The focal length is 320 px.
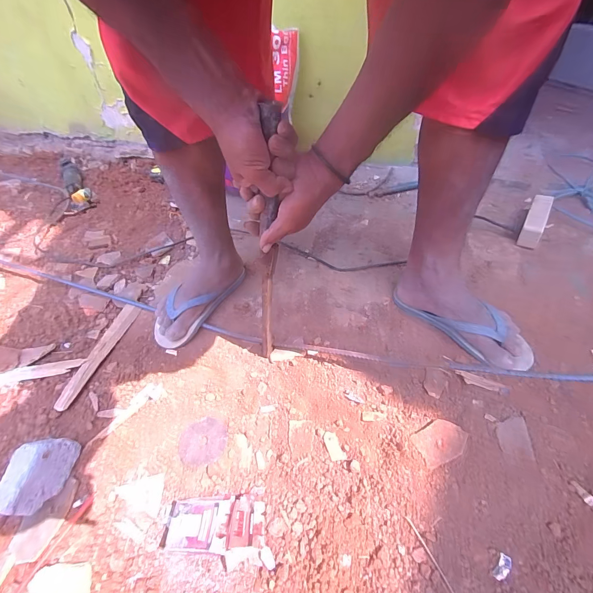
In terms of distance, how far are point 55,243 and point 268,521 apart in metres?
0.991

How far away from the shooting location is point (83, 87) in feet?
4.073

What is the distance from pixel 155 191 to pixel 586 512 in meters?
1.336

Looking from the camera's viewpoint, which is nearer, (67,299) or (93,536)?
(93,536)

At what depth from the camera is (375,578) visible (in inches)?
14.77

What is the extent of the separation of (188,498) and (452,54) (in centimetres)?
61.9

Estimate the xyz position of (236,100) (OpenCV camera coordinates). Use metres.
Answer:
(-0.063, -0.205, 0.340)

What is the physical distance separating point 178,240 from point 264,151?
663mm

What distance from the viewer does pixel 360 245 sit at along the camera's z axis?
2.753 ft

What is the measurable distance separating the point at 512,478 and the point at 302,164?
1.628 feet

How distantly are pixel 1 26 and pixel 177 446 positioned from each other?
5.351 feet

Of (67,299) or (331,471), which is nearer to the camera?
(331,471)

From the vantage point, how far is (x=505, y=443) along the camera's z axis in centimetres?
46.8

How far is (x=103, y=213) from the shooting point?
1.088 meters

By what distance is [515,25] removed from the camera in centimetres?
35.6

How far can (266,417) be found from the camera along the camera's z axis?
53.8cm

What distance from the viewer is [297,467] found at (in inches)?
18.64

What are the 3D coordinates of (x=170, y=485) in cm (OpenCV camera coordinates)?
(-18.7, 28.0, 48.1)

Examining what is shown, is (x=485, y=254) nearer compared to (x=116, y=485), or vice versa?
(x=116, y=485)

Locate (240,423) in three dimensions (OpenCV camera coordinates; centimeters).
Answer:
(-9.3, 21.0, 53.5)

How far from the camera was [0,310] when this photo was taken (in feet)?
2.610

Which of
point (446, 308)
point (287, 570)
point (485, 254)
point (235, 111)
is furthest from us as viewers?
point (485, 254)

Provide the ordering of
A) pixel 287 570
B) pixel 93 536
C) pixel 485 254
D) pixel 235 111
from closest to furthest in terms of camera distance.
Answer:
pixel 235 111 → pixel 287 570 → pixel 93 536 → pixel 485 254
